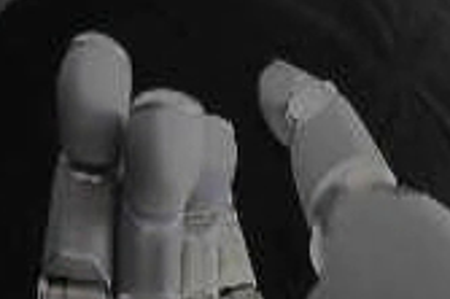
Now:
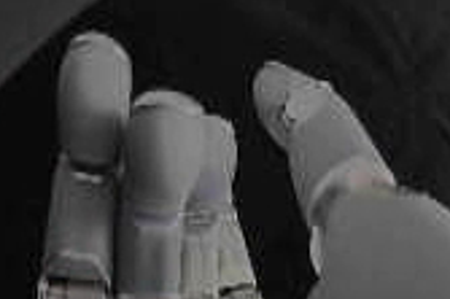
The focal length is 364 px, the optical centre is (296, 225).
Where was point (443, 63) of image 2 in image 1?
[433, 44]
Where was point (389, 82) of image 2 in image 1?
[378, 60]
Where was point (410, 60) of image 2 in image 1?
[401, 40]
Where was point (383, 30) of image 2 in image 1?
[374, 8]
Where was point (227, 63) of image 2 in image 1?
[214, 33]
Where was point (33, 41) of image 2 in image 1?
out of view
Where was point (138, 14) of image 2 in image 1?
out of view
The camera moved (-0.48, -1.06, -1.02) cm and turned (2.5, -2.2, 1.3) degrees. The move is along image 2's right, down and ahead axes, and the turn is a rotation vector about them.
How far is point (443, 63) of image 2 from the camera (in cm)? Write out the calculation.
Match in image 1: (433, 44)
Lens distortion: too large to triangulate
Depth by eye ~ 123.3 cm
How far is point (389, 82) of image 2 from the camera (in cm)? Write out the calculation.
Match in image 1: (378, 60)
Lens distortion: too large to triangulate
Depth by eye ~ 106.1 cm
